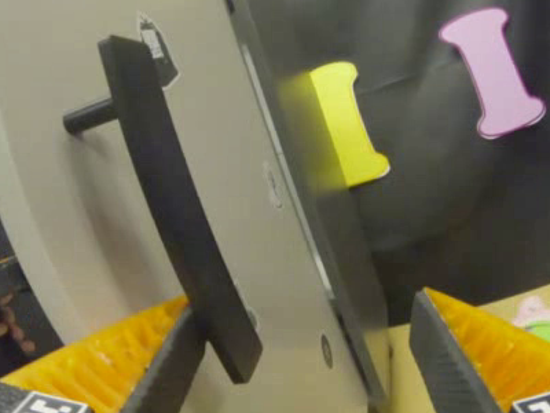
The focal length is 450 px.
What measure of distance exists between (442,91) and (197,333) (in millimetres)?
864

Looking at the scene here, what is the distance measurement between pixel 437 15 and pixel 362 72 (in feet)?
0.742

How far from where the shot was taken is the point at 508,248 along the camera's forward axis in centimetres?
84.2

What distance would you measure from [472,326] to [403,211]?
820 mm

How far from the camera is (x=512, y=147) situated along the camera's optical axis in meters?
0.810

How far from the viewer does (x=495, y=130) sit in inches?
32.27

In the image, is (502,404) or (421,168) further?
(421,168)

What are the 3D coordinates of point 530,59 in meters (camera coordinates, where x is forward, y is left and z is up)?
(0.764, -0.535, 0.326)

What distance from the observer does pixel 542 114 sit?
0.774 m

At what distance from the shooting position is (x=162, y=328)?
5.30 inches

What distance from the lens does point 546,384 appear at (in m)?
0.087

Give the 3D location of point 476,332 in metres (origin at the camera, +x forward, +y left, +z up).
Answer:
(0.120, -0.059, -0.046)

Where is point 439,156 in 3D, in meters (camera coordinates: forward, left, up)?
(0.874, -0.343, 0.111)

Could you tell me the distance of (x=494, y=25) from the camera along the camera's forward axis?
0.782 meters

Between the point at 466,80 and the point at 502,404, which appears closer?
the point at 502,404

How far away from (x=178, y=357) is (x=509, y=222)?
2.870 ft

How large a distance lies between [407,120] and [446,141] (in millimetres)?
97

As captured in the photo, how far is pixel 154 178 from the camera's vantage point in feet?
0.427

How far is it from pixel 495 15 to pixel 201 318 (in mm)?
943

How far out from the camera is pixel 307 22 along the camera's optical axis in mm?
939
